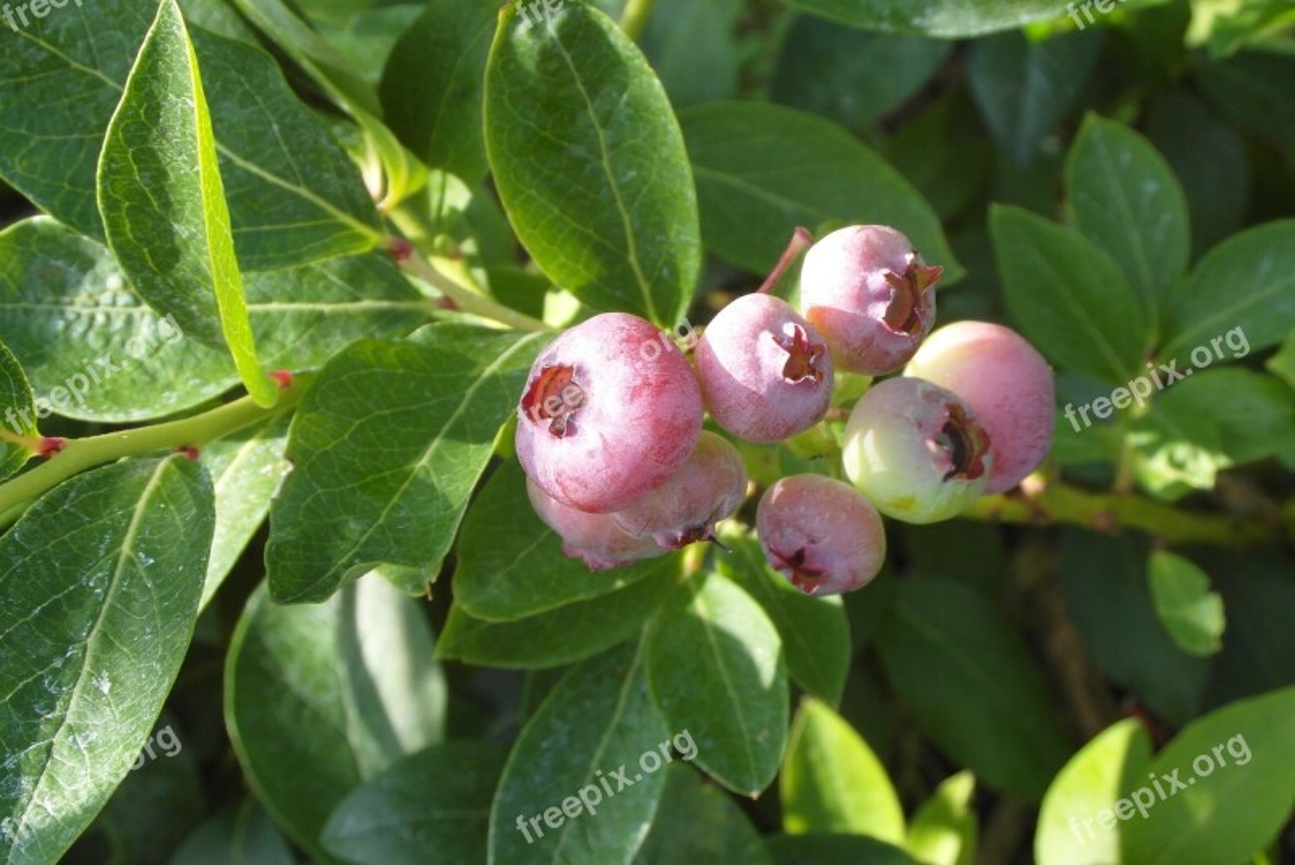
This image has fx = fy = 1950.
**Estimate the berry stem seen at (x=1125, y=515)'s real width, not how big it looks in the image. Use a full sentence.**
From the image, the width of the berry stem seen at (x=1125, y=515) is estimated at 0.1 inches.

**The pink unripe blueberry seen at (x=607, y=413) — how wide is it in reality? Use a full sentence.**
The pink unripe blueberry seen at (x=607, y=413) is approximately 0.5 inches in width.

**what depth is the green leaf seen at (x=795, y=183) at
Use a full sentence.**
From the lens, the green leaf seen at (x=795, y=183) is about 6.9 inches away.

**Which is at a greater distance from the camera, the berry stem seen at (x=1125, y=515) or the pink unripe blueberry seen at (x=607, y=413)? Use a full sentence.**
Of the berry stem seen at (x=1125, y=515) and the pink unripe blueberry seen at (x=607, y=413), the one sitting further away is the berry stem.

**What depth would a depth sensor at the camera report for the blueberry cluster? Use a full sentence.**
The camera is separated from the blueberry cluster by 4.9 inches.

